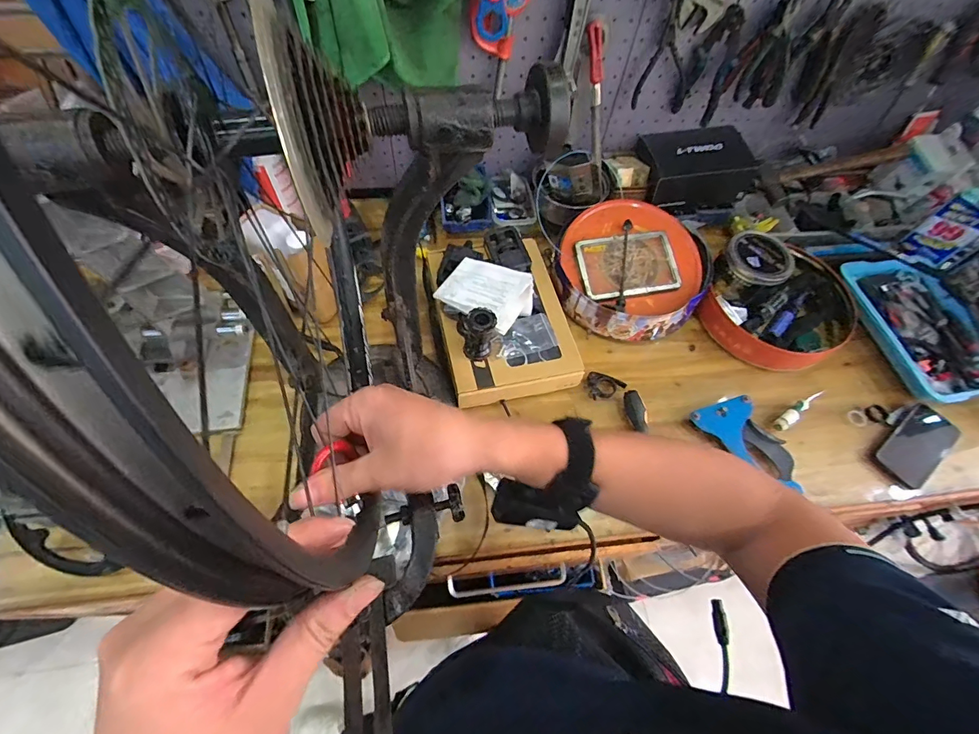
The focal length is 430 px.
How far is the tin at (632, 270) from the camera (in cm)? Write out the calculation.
Endpoints: (553, 270), (711, 270)
Physical size ≈ 30.0 cm
Size in the image = 711 - 553 = 158 px
Depth = focal length · physical size / size in the image = 430 · 30.0 / 158 = 81.6 cm
